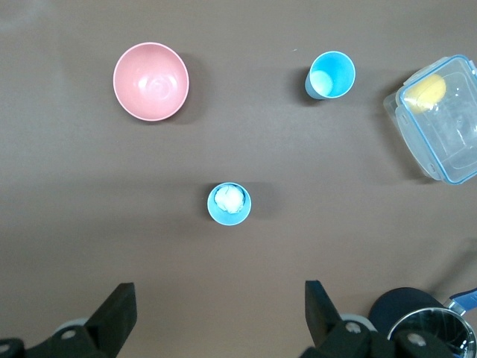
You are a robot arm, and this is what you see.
What's the minimum gripper opening that fits around the pink bowl?
Answer:
~13.3 cm.
What is the distance between the camera and the blue cup at <332, 74>?
Answer:
~53.8 cm.
